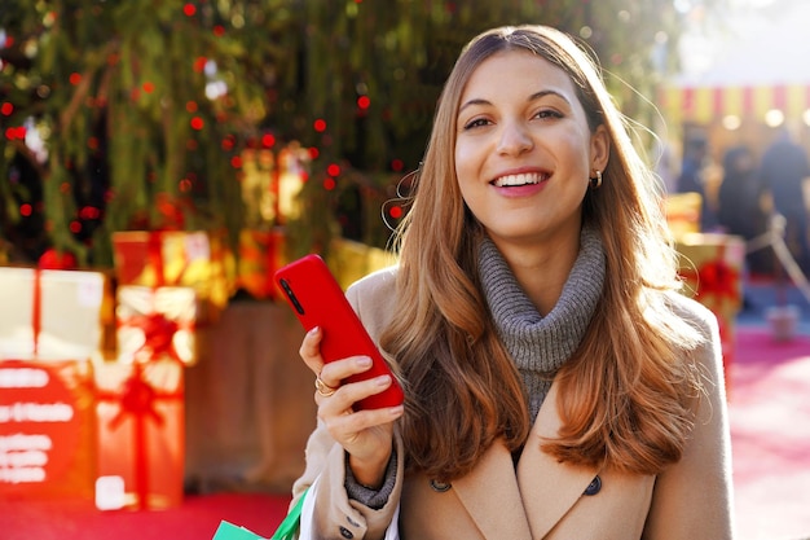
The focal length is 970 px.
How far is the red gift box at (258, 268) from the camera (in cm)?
468.4
